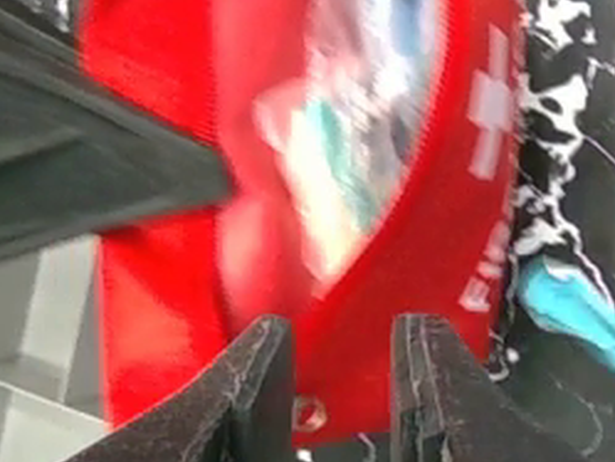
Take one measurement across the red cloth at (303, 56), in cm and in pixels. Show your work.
Actual size ≈ 10.2 cm
Endpoints: (81, 46), (518, 66)
Size in pixels = √((518 − 81)² + (66 − 46)²) = 437 px
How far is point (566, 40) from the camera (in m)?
0.365
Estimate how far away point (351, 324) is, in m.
0.225
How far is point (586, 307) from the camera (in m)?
0.337
